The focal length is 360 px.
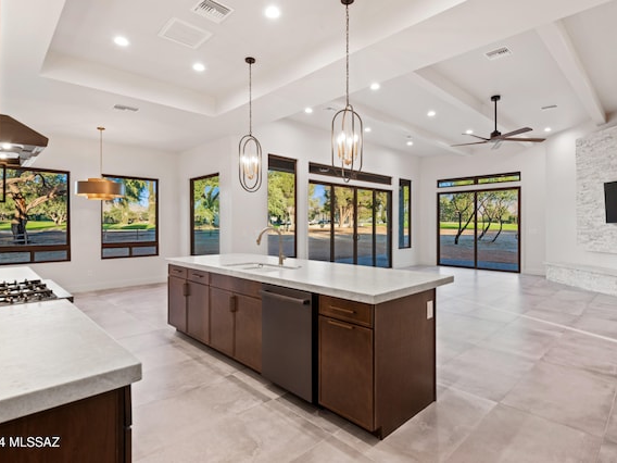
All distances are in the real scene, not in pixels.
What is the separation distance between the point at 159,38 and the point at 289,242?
170 inches

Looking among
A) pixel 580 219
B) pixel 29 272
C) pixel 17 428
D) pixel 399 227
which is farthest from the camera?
pixel 399 227

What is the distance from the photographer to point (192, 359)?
3469 millimetres

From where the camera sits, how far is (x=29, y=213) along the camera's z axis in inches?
256

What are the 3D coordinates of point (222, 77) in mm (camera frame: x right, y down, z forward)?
(-1147, -2044, 4761)

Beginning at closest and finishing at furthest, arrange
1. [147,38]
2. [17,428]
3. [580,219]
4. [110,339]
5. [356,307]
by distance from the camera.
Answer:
[17,428]
[110,339]
[356,307]
[147,38]
[580,219]

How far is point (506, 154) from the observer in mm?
9334

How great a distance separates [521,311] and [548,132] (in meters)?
4.95

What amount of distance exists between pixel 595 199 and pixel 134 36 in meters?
8.32

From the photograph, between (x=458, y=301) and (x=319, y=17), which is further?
(x=458, y=301)

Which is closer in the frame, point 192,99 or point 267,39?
point 267,39

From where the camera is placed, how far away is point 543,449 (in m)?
2.04

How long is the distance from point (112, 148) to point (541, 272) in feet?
33.6

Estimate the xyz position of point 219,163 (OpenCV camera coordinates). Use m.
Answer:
(-1.70, -1.30, 6.87)

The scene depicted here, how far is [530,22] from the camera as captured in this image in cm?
292

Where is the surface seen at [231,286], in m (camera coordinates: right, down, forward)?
(-0.69, 0.50, 3.24)

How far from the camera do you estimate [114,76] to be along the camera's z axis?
176 inches

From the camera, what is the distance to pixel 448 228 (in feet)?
34.8

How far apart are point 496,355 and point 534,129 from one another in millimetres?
6358

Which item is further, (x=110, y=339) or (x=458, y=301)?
(x=458, y=301)

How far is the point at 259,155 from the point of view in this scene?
4593 mm

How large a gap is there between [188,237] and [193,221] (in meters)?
0.38

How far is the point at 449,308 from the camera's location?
544 centimetres
